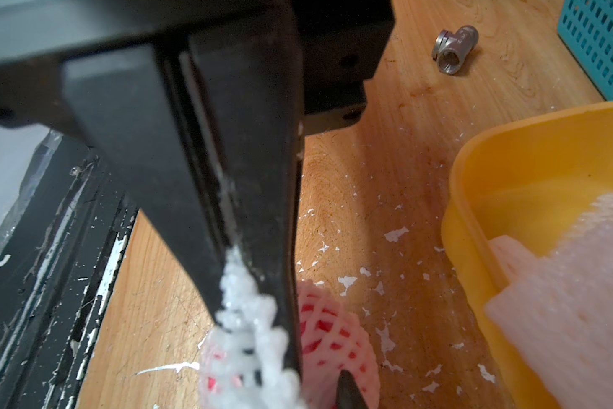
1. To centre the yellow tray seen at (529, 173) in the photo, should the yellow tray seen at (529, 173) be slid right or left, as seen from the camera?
Left.
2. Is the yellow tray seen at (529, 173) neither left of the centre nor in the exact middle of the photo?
Yes.
